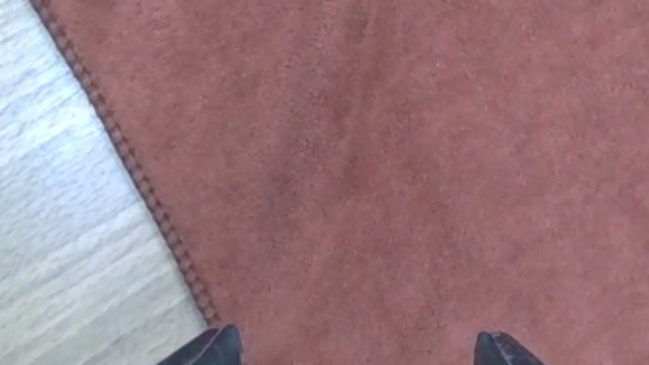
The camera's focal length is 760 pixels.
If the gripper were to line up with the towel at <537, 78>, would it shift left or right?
Right.
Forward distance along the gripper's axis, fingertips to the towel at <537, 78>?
13.6 centimetres more.
